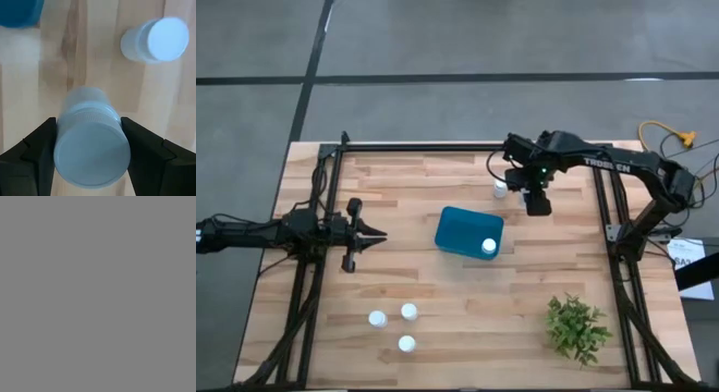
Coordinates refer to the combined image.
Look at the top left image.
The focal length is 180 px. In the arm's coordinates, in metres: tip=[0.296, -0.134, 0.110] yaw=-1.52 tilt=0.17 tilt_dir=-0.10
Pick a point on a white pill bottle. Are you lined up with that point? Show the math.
White pill bottle: at (92, 147)
Spot straight below the gripper: (91, 127)
Gap right in the picture ≈ -0.003 m
Gap up in the picture ≈ 0.003 m
Picture right, in the arm's axes = (cos(yaw), sin(yaw)) = (cos(-1.52), sin(-1.52)) = (0.051, -0.999)
Picture up, in the arm's axes = (-sin(yaw), cos(yaw)) = (0.999, 0.051)
Move = gap right × picture right + gap up × picture up = -0.003 × (0.051, -0.999) + 0.003 × (0.999, 0.051) = (0.003, 0.003) m
New position = tip + move = (0.296, -0.134) + (0.003, 0.003) = (0.299, -0.131) m
Distance to move = √(0.003² + 0.003²) = 0.004 m
Lined up (within 0.02 m)? 0.004 < 0.02, so yes
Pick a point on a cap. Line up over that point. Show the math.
Cap: at (62, 137)
Spot straight below the gripper: (91, 127)
Gap right in the picture ≈ -0.016 m
Gap up in the picture ≈ 0.008 m (as if seen from straight overhead; perspective puts the point's pixel below the landing spot)
Picture right, in the arm's axes = (cos(yaw), sin(yaw)) = (cos(-1.52), sin(-1.52)) = (0.051, -0.999)
Picture up, in the arm's axes = (-sin(yaw), cos(yaw)) = (0.999, 0.051)
Move = gap right × picture right + gap up × picture up = -0.016 × (0.051, -0.999) + 0.008 × (0.999, 0.051) = (0.007, 0.016) m
New position = tip + move = (0.296, -0.134) + (0.007, 0.016) = (0.303, -0.118) m
Distance to move = √(0.007² + 0.016²) = 0.017 m
Already lined up (within 0.02 m)? 0.017 < 0.02, so yes
